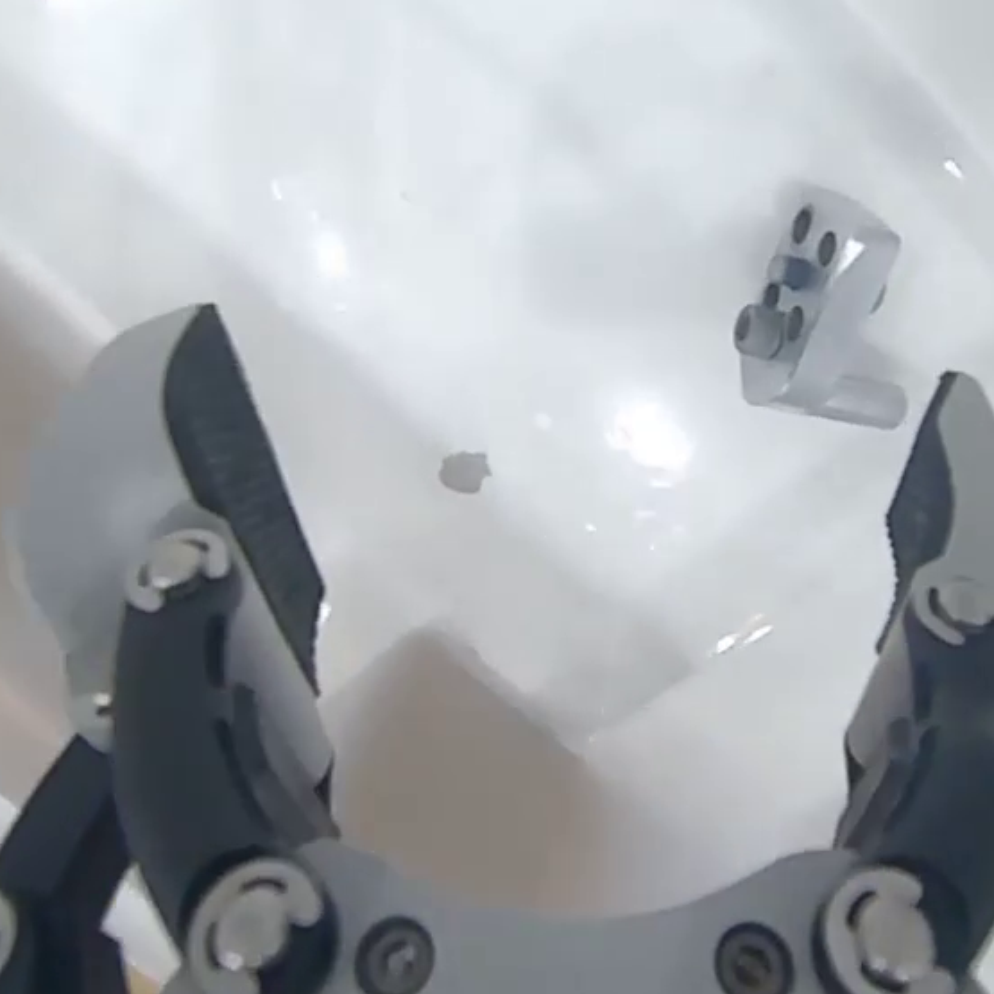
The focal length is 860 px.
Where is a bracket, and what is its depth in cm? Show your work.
Pixel: (814, 294)
Edges: (820, 188), (820, 418)
Size in pixels = 418 − 188 = 230 px
True size ≈ 4.4 cm
Distance = focal length × true size / size in pixels = 860 × 4.4 / 230 = 16.5 cm
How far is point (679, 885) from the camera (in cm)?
22.9
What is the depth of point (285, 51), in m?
0.171
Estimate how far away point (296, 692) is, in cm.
9.2
